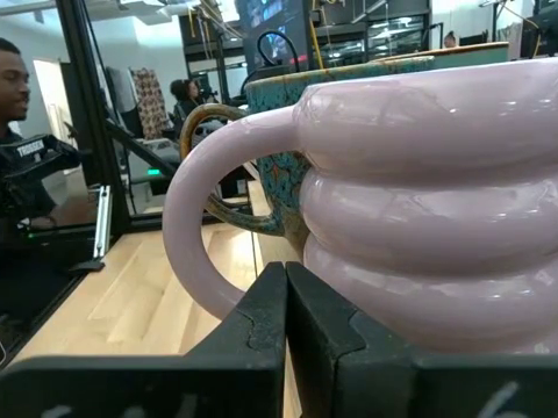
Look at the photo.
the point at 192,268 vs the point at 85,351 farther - The point at 85,351
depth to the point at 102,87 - 28.3 inches
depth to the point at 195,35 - 192.8 inches
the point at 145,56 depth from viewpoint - 190.5 inches
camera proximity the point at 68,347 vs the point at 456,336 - The point at 456,336
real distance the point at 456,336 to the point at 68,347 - 17.8 inches
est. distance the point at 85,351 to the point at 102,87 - 20.5 inches
